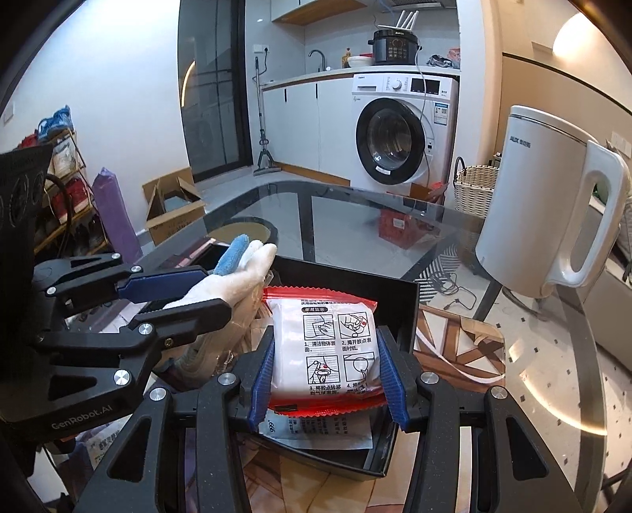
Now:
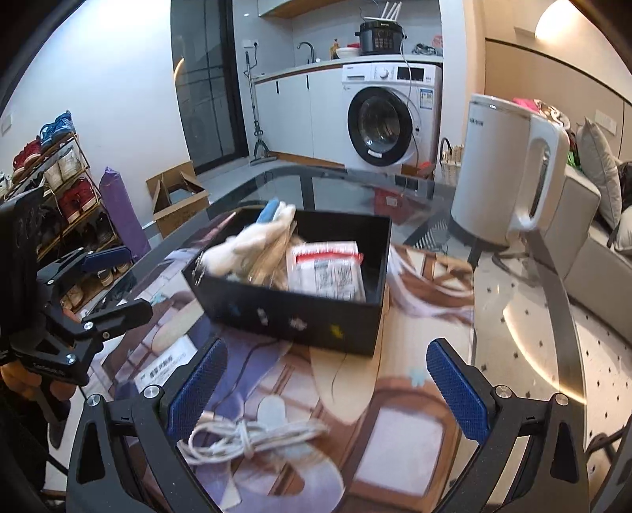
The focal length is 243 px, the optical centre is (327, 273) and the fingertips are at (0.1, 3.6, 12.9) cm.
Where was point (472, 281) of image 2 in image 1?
[503, 355]
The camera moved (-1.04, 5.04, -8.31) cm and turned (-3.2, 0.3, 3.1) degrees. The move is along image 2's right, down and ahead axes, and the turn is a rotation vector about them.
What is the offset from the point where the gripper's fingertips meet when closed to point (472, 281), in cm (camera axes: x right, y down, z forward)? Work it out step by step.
Same point in image 1: (503, 355)
Lens distortion: too large to triangulate
Depth by eye: about 26.0 cm
Right of the camera: about 17.8 cm
Down from the camera: about 0.9 cm
From the fingertips = (right, down, depth) - fingertips = (17.8, 0.9, 26.0) - (0.1, 3.6, 12.9) = (17.7, -2.7, 13.1) cm
Between the fingers? no
